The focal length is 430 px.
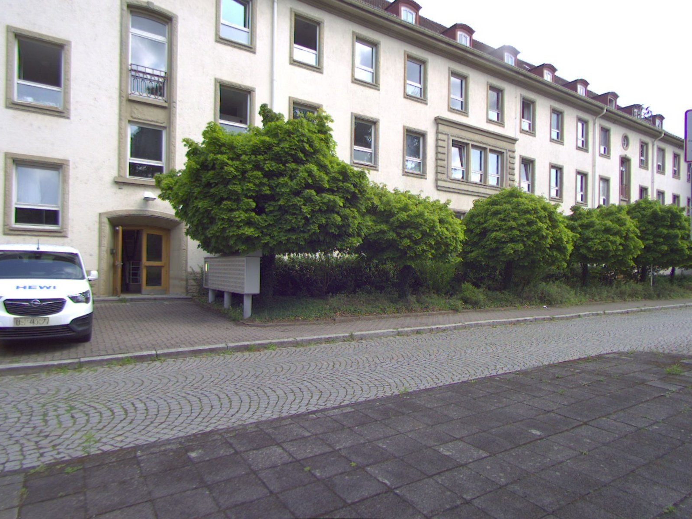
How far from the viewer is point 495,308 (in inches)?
606

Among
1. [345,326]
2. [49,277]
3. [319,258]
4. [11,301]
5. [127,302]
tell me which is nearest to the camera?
[11,301]

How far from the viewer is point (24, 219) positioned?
40.5ft

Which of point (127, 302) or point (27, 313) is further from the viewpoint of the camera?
point (127, 302)

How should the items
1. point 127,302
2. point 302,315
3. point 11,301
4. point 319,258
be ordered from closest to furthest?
point 11,301, point 302,315, point 127,302, point 319,258

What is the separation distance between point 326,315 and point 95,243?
775cm

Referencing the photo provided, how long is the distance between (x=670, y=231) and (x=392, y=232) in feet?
57.4

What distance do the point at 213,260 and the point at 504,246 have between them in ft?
33.5

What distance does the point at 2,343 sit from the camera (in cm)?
740

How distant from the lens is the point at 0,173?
1194 cm

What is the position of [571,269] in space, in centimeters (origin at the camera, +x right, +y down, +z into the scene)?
(1315, 56, 2511)

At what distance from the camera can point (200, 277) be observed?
588 inches

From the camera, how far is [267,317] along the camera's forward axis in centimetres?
1112

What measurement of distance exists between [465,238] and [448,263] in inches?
50.0

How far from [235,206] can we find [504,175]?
18.6 meters

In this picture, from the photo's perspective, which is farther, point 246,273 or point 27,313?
point 246,273

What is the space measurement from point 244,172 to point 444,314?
7.27 m

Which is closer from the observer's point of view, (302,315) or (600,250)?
(302,315)

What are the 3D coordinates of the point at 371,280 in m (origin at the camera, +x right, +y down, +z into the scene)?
(1.01, 0.81, 17.32)

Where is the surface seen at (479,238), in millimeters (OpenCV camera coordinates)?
(5206, -764, 16676)

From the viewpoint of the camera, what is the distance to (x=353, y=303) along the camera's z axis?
12676 mm

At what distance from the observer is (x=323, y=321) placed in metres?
11.3

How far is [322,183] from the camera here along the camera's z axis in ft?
34.7
